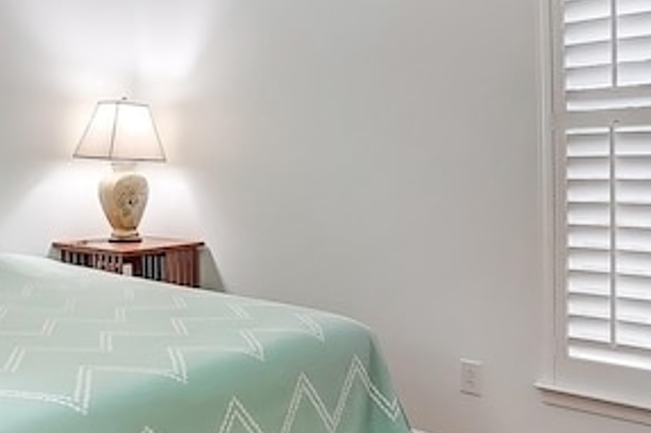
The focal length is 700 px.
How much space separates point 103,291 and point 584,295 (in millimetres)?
1556

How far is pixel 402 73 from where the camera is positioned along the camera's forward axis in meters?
2.78

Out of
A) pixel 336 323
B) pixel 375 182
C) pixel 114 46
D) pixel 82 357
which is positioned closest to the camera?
pixel 82 357

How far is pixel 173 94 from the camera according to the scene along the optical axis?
3514 mm

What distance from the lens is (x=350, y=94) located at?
2.92m

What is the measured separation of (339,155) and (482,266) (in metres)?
0.72

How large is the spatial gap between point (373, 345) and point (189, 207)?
1.70m

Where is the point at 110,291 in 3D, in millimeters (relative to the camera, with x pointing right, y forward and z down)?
(-718, 2239, 249)

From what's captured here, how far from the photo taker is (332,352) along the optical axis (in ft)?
6.27

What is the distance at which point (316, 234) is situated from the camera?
120 inches

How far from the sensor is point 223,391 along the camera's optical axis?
5.17ft

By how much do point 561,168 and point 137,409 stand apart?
168 cm

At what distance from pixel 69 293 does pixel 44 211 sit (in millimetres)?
1191

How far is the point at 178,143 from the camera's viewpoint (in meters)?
3.52

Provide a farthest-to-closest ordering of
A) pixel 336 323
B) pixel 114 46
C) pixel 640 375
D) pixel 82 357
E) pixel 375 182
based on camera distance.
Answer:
1. pixel 114 46
2. pixel 375 182
3. pixel 640 375
4. pixel 336 323
5. pixel 82 357

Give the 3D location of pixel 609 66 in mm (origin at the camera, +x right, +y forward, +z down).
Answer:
(862, 2380, -480)

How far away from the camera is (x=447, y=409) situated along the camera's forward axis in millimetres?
2799

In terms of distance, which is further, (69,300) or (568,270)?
(568,270)

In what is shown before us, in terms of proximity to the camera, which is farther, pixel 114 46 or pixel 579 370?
pixel 114 46

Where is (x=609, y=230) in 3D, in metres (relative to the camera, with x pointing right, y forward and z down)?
(0.86, 2.41, 0.03)

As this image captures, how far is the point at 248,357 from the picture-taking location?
1.69 metres

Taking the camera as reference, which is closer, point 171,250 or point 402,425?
point 402,425

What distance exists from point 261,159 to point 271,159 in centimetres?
5
